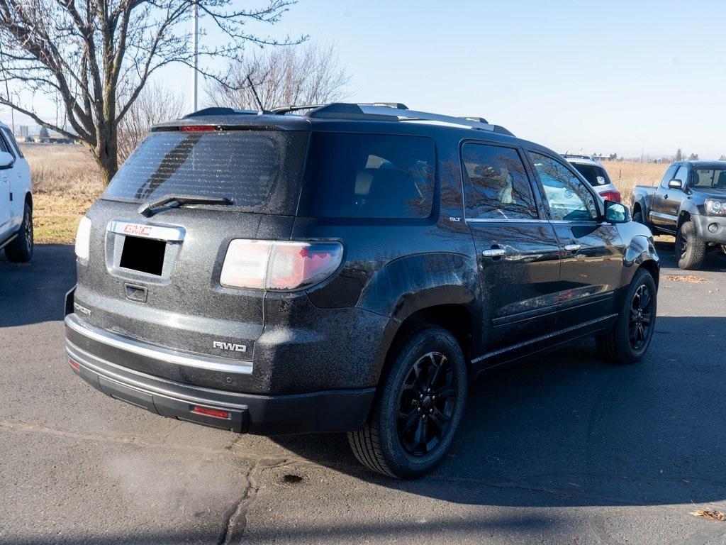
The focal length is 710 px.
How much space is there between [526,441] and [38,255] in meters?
8.32

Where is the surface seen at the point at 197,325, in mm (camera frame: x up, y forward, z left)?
(-237, 3191, 743)

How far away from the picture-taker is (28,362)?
532cm

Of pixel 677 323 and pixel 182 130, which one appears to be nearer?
pixel 182 130

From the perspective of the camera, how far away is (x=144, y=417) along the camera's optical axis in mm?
4352

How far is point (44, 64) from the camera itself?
11.6m

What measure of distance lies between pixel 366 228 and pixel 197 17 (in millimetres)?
10465

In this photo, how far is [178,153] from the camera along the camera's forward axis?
3617mm

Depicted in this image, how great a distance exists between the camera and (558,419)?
470cm

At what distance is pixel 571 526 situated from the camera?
130 inches

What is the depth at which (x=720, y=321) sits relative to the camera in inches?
313

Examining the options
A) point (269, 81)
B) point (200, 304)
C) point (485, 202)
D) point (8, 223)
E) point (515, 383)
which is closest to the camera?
point (200, 304)

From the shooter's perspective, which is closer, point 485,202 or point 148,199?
point 148,199

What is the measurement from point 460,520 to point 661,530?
0.94m

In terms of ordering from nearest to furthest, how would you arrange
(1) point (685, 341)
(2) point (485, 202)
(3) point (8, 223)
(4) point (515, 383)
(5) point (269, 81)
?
(2) point (485, 202) → (4) point (515, 383) → (1) point (685, 341) → (3) point (8, 223) → (5) point (269, 81)

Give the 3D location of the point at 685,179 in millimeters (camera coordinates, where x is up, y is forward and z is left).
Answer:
(1682, 12828, -5828)

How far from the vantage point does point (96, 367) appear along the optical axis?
355 centimetres

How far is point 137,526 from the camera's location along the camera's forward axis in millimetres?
3096

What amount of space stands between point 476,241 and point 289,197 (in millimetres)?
1279

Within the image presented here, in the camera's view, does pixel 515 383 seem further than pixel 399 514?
Yes

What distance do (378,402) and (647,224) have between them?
12.6m

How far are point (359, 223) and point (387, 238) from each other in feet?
0.59

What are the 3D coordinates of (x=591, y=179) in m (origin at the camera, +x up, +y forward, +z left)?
(1.58, 12.02, -3.87)
